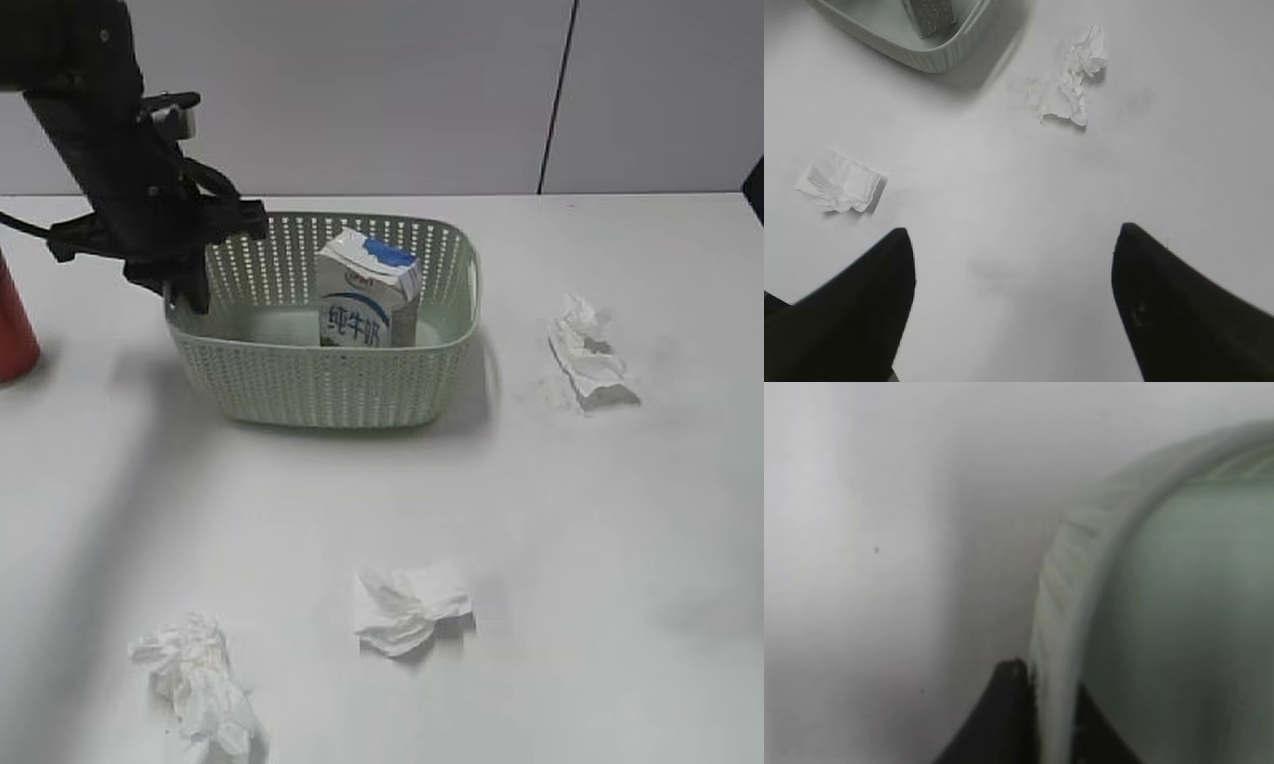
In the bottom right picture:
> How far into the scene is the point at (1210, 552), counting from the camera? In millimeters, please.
171 mm
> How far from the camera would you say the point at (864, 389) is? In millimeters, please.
162 mm
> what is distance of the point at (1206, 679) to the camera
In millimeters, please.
177 mm
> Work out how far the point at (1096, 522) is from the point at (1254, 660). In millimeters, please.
63 mm
